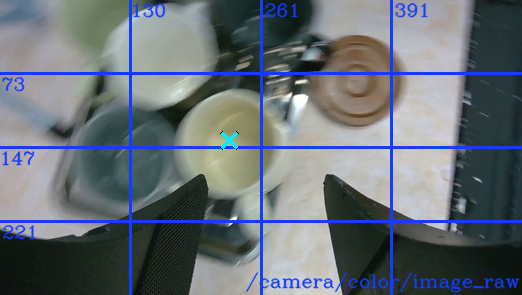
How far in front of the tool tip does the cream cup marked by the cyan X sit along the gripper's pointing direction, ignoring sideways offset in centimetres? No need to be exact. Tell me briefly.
Around 13cm to go.
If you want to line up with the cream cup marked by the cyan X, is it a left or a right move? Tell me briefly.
Left, as far as I can tell.
